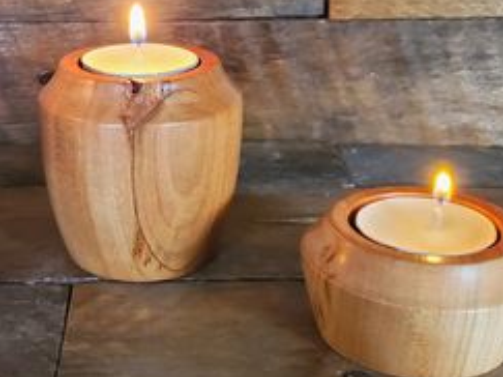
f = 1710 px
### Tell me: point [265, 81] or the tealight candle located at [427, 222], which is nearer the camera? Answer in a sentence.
Of point [265, 81] and the tealight candle located at [427, 222], nearest the camera position is the tealight candle located at [427, 222].

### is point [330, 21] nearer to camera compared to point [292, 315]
No

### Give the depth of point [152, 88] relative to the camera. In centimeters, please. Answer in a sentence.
The picture puts point [152, 88] at a depth of 48.3 cm.

